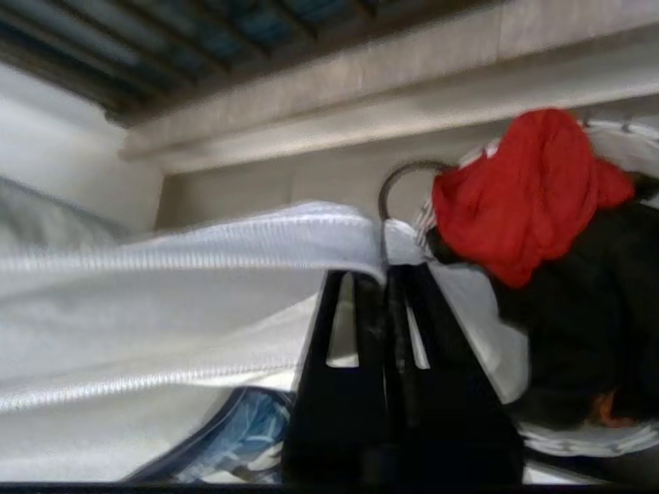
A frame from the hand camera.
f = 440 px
How long would a straight line from point (244, 125) to point (160, 40) be? In centimeters, please. Just the number. 25.5
Camera distance of point (195, 170)? In centimeters, please. Just the number. 156.3
From this vantage point, how far off is point (609, 347)? In centimeters, please. Just the number. 46.7
